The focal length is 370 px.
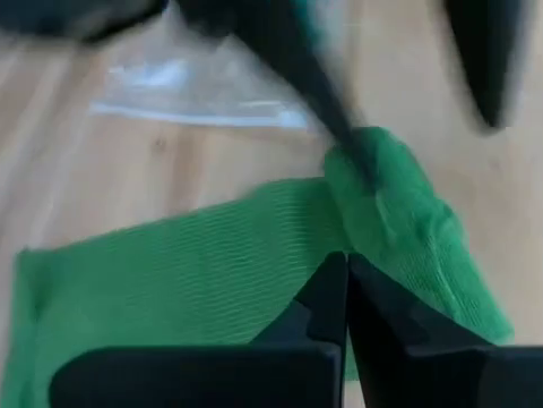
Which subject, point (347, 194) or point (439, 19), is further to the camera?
point (439, 19)

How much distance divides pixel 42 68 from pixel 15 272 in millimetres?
163

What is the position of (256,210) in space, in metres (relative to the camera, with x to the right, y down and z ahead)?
(-0.007, 0.003, 0.190)

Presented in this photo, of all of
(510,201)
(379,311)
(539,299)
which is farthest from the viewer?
(510,201)

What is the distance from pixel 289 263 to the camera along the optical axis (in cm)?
17.4

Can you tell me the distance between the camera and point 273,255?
177 millimetres

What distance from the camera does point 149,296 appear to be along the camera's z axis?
18.3 cm

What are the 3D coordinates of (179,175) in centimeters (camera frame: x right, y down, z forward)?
(-5.3, -1.7, 22.0)

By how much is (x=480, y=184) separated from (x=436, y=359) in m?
0.156

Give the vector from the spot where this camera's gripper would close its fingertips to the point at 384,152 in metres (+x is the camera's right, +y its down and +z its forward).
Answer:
(0.028, -0.042, 0.056)

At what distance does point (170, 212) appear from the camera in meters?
0.210

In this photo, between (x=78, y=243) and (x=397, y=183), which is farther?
(x=78, y=243)

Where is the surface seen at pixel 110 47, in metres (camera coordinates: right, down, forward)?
(-0.119, -0.117, 0.288)

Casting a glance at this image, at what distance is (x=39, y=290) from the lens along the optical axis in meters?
0.202

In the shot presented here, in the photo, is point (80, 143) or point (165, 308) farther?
point (80, 143)

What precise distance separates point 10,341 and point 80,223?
2.58 inches

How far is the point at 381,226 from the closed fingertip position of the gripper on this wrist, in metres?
0.050

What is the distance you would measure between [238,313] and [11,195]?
17.1 centimetres

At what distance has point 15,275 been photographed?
0.213 metres

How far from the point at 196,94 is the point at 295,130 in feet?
0.247

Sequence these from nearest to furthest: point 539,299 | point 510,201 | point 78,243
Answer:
point 539,299 → point 510,201 → point 78,243

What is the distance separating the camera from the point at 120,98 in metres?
0.260

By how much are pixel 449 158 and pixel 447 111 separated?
30 mm

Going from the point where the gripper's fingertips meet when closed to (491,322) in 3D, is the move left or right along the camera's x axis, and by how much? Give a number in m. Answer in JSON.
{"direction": "right", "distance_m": 0.059}

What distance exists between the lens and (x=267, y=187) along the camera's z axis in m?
0.199

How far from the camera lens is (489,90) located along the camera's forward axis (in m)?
0.113

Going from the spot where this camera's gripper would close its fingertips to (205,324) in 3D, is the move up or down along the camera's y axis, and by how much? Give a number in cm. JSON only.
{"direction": "down", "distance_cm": 3.6}
